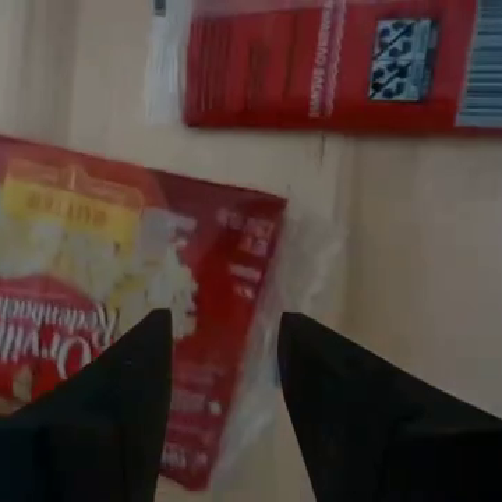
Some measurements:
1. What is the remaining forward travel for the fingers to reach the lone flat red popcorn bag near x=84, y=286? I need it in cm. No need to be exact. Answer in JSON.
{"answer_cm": 7}
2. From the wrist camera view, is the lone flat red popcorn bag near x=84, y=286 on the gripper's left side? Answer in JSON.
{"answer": true}
